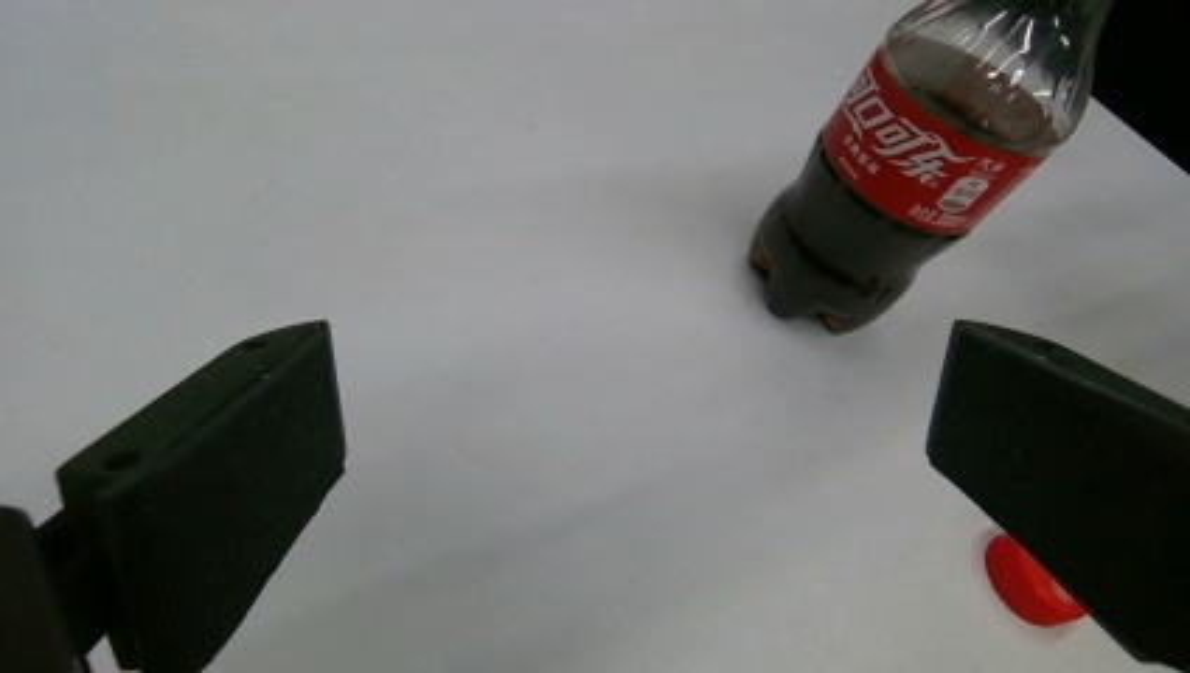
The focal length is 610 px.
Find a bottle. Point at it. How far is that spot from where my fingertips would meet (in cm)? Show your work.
Where the fingertips would meet: pixel (649, 347), depth ≈ 11.2 cm
Bottle: pixel (964, 102), depth ≈ 17.1 cm
Ahead = object depth − fingertip depth = 17.1 − 11.2 = 5.9 cm
Right of the fingertips ≈ 9.4 cm
Down from the fingertips ≈ -6.8 cm
Total distance = √(ahead² + right² + down²) = √(5.9² + 9.4² + (-6.8)²) = 13.0 cm
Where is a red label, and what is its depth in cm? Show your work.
Location: (924, 172)
Edge pixels: (840, 108), (995, 204)
Size in the image = √((995 − 840)² + (204 − 108)²) = 182 px
Physical size ≈ 5.7 cm
Depth = focal length × physical size ÷ size in the image = 610 × 5.7 ÷ 182 = 19.1 cm
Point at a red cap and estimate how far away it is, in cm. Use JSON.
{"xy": [1031, 593], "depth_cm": 19.8}
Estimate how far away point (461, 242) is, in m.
0.227
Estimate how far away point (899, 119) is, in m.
0.180
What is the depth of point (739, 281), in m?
0.255
